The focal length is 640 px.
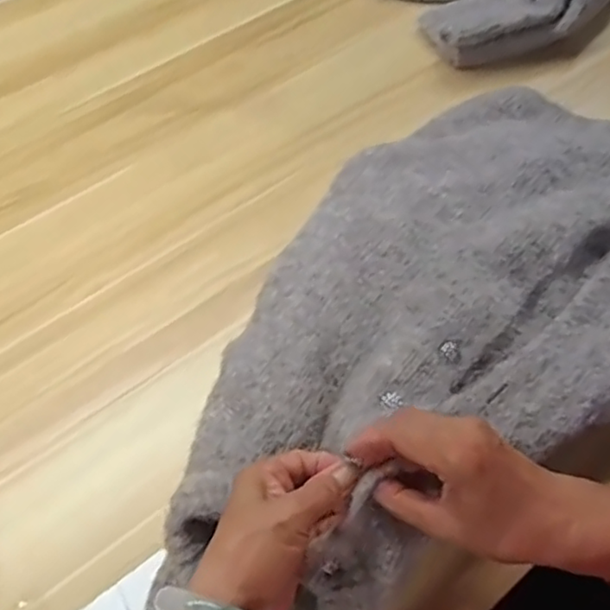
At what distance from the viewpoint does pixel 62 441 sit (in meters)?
0.546

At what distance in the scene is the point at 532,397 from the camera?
0.458 metres

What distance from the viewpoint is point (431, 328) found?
478 millimetres

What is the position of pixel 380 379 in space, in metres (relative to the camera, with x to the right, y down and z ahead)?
(0.055, 0.053, 0.469)

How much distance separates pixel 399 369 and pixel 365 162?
20.9 centimetres

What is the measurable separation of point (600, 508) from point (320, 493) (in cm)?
16.3

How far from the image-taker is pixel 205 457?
0.465 metres

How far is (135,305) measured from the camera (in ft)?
2.042

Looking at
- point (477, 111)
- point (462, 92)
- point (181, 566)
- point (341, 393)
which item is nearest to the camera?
point (181, 566)

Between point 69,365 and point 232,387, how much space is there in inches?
7.29

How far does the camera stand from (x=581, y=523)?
367 mm

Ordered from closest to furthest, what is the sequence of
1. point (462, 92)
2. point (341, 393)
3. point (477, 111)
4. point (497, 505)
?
point (497, 505) < point (341, 393) < point (477, 111) < point (462, 92)

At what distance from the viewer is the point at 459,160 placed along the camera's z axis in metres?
0.558

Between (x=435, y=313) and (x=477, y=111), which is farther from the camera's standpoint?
(x=477, y=111)

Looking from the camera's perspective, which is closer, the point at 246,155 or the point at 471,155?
the point at 471,155

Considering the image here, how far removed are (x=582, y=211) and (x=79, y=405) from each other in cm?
45.1

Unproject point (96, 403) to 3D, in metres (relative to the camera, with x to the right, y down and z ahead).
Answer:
(-0.175, 0.081, 0.559)

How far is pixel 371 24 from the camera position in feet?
2.582

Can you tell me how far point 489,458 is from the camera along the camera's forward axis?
1.183 feet

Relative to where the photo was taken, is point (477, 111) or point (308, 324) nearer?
point (308, 324)

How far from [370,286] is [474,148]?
0.174 m

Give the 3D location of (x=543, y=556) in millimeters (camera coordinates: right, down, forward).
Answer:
(134, 140, 368)

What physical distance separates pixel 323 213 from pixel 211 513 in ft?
0.870
